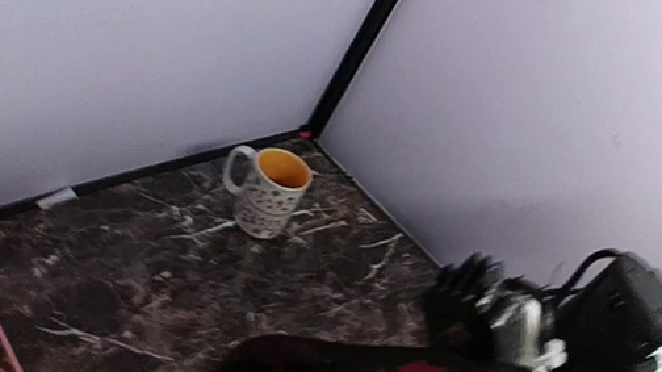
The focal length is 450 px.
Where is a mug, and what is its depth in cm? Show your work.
Pixel: (255, 208)
Endpoints: (237, 222), (281, 149)
Span in pixels = sqrt((281 - 237)^2 + (222 - 149)^2) = 85 px
True span: about 13.2 cm
Distance = focal length * true span / span in pixels = 450 * 13.2 / 85 = 69.9 cm
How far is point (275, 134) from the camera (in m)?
0.946
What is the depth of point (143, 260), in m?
0.558
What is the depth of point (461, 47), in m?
0.804
